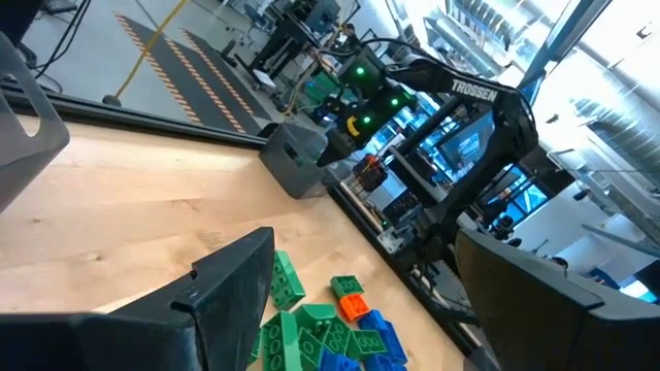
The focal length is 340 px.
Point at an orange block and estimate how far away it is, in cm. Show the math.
Position in the image: (352, 303)
Opposite edges: (346, 295), (360, 317)
Size in the image = √((360 - 346)² + (317 - 295)²) = 26 px
True size ≈ 3.5 cm
Depth = focal length · true size / size in the image = 340 · 3.5 / 26 = 45.8 cm
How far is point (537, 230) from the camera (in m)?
4.654
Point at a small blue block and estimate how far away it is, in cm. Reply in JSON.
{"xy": [395, 353], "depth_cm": 46.6}
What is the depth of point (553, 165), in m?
4.546
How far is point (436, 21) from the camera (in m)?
4.784
